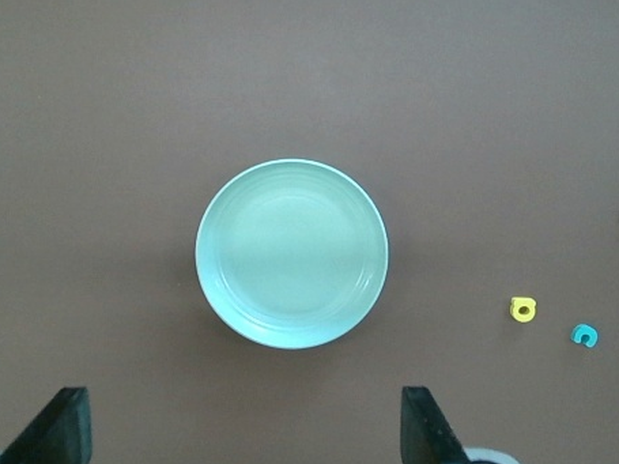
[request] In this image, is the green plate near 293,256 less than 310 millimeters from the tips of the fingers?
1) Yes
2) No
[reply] 2) No
